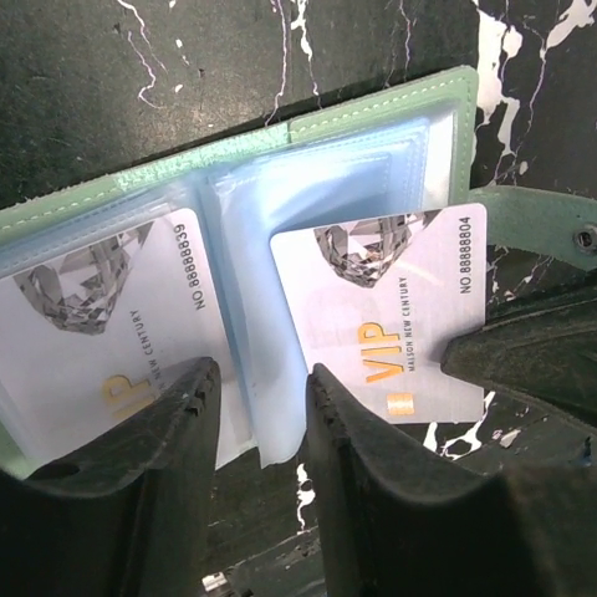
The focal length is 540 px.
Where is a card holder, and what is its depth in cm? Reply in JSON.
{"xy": [236, 180], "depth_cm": 12.8}
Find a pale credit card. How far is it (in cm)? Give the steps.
Location: (382, 276)
Endpoints: (291, 313), (484, 313)
Apparent size = 484 - 291 = 193 px
True size ≈ 5.4 cm
Distance = focal length · true size / apparent size = 540 · 5.4 / 193 = 15.1 cm
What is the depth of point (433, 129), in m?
0.15
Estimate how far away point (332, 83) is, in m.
0.14
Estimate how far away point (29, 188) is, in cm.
11.6
